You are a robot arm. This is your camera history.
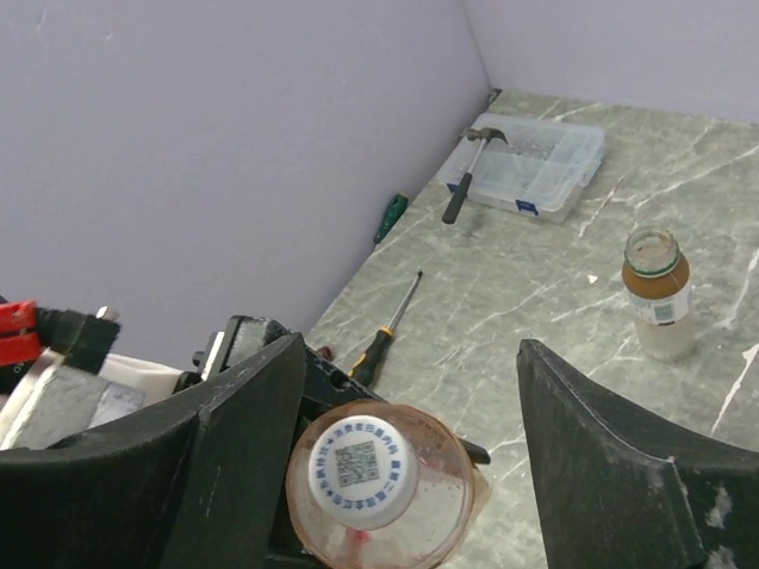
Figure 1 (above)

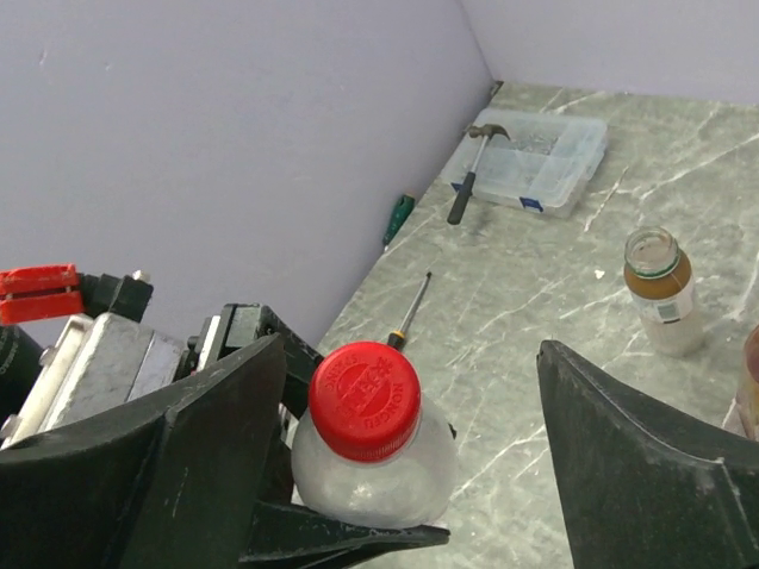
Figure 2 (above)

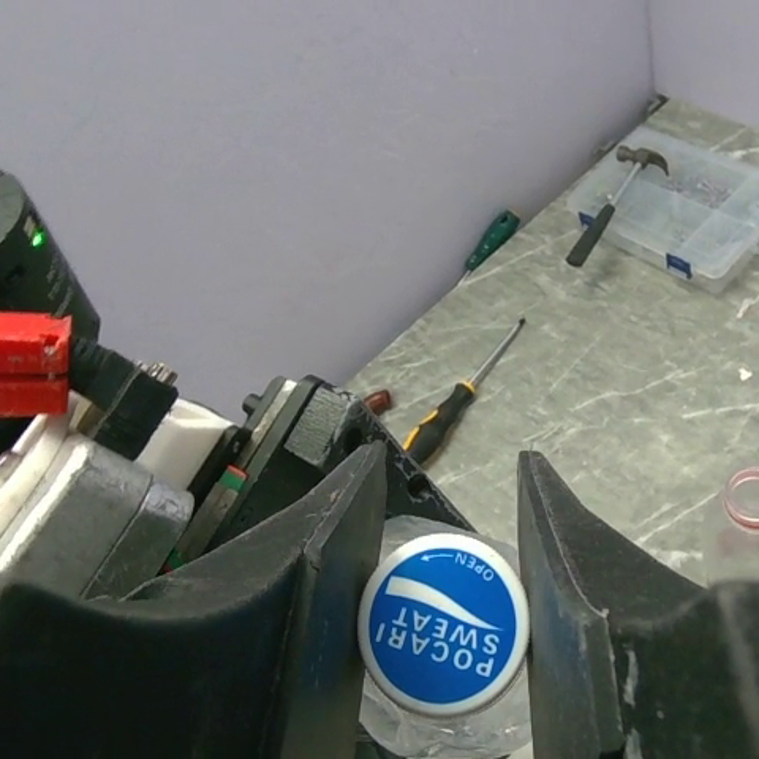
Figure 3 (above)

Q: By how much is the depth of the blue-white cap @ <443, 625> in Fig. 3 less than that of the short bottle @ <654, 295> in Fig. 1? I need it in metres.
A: 0.308 meters
